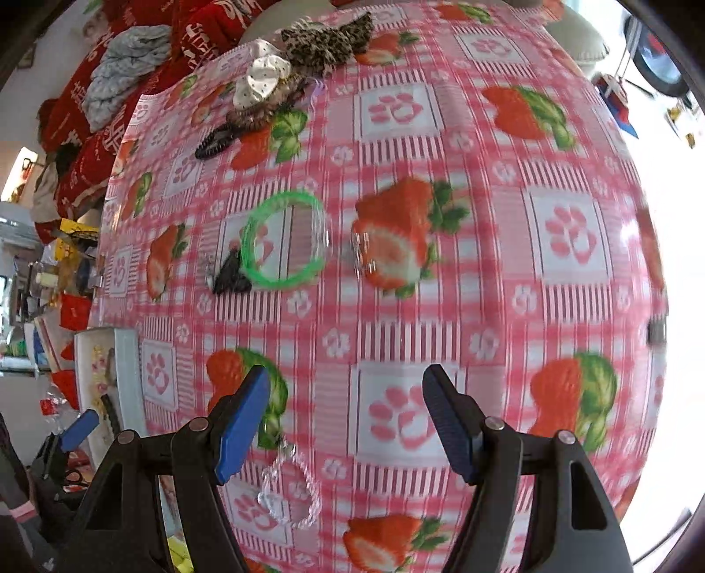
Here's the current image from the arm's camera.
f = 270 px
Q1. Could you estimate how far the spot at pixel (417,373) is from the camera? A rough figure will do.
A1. Close to 165 millimetres.

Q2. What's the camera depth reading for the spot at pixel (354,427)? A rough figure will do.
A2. It's about 173 millimetres away.

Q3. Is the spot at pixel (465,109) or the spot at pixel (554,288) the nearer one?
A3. The spot at pixel (554,288) is closer to the camera.

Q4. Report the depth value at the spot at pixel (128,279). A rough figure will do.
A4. The spot at pixel (128,279) sits about 278 millimetres away.

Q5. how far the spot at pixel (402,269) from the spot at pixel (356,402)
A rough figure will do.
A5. approx 94 millimetres

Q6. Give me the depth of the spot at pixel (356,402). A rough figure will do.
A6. The spot at pixel (356,402) sits about 175 millimetres away.

